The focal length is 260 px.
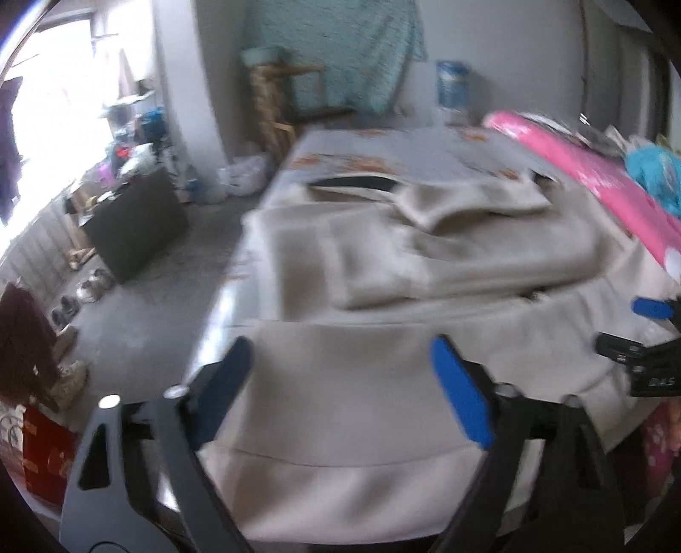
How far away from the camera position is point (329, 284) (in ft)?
0.638

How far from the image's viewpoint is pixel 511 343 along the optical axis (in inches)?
5.70

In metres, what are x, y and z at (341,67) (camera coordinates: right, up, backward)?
(-0.004, 1.482, -1.486)

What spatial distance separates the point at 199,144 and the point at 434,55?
1.792 meters

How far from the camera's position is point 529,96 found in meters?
1.396

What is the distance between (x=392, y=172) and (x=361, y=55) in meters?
1.739

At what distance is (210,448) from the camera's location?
0.403 ft

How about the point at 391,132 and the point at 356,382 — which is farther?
the point at 391,132

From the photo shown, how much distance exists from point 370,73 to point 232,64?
0.998 m

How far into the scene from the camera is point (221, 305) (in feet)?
0.728

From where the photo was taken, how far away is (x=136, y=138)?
118.3cm

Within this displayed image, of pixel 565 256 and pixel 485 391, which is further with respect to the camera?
pixel 565 256

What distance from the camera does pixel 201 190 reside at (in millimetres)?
1467

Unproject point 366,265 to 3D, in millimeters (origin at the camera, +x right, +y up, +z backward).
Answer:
(19, 4, -200)

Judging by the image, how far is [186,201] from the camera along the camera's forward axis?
4.975ft

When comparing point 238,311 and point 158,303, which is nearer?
point 238,311

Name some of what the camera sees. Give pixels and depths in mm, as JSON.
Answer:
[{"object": "dark cabinet", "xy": [136, 226], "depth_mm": 1002}]

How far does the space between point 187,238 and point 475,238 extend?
4.514 ft
